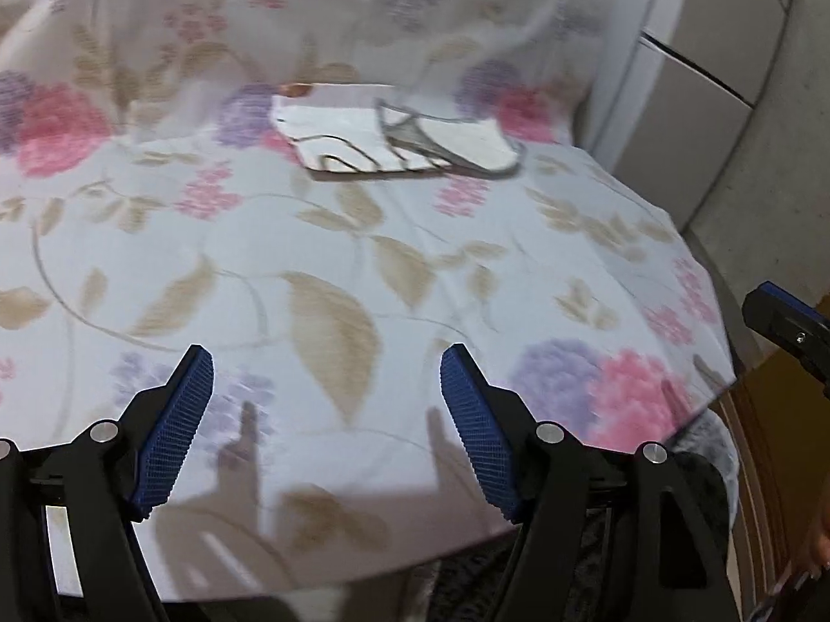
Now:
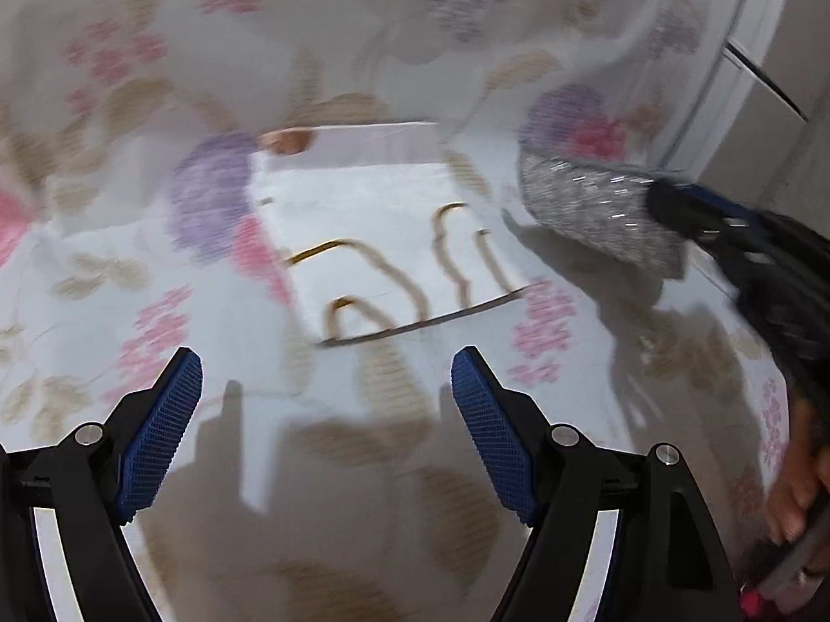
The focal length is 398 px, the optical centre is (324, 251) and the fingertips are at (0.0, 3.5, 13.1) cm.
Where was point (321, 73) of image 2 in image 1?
[318, 49]
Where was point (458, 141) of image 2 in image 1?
[410, 99]
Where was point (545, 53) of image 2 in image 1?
[468, 39]
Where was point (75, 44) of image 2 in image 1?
[172, 14]
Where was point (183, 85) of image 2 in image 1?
[236, 48]
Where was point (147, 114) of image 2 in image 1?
[210, 65]
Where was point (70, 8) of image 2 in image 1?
out of view
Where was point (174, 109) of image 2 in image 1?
[228, 63]
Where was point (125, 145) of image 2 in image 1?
[191, 84]
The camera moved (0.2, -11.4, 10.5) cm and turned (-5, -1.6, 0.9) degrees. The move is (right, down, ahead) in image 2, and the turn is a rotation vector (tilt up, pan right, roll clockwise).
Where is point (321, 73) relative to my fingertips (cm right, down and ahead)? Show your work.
Same point in image 1: (318, 49)
Lens distortion: too large to triangulate
Depth ≈ 21.0 cm
Right of the camera ≈ -0.2 cm
Down from the camera ≈ -10.1 cm
From the fingertips = (right, down, depth) - fingertips = (-0.2, -10.1, 21.0) - (0.0, 3.5, 13.1) = (-0.2, -13.6, 7.9) cm
Between the fingers? no
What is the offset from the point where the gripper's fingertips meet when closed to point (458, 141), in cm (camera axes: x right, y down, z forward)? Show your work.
Same point in image 1: (410, 99)
Lens distortion: too large to triangulate
Depth ≈ 26.4 cm
Right of the camera ≈ 9.5 cm
Down from the camera ≈ -7.8 cm
From the fingertips = (right, down, depth) - fingertips = (9.5, -7.8, 26.4) - (0.0, 3.5, 13.1) = (9.5, -11.3, 13.3) cm
Between the fingers? no
